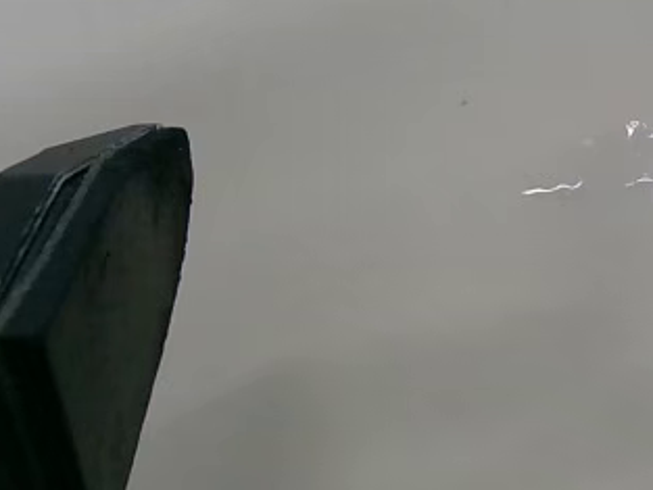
- Check whether the distance from the camera to pixel (144,186) exceeds 200 millimeters. Yes or no?
- no
- How far would I have to move to get from pixel (144,186) to pixel (629,151) in a straight line? No need to be exact. Tell me briefly.
- A string stretched from pixel (144,186) to pixel (629,151) would measure 102 millimeters.
- Find the distance between pixel (107,161) and pixel (51,424). No need to be exact. Tell me briefly.
- As the crow flies, pixel (107,161) to pixel (51,424) is 23 millimeters.
